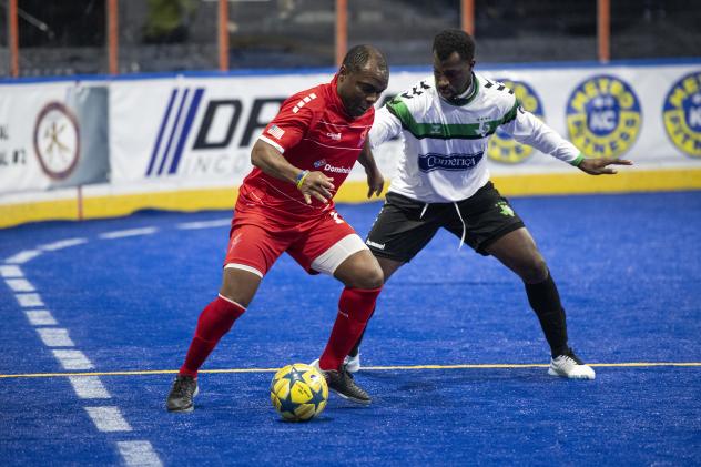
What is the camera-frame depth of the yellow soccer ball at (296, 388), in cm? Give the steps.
Opposite edges: (270, 392), (328, 392)
Actual span across the view ~ 28.8 cm
Apparent span = 328 - 270 = 58 px
Focal length ~ 2710 px
Depth = focal length * actual span / apparent span = 2710 * 28.8 / 58 = 1345.7 cm
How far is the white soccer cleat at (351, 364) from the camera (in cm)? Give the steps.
Opposite edges: (351, 355), (351, 373)
Actual span across the view ~ 10.1 cm
Apparent span = 373 - 355 = 18 px
Depth = focal length * actual span / apparent span = 2710 * 10.1 / 18 = 1520.6 cm
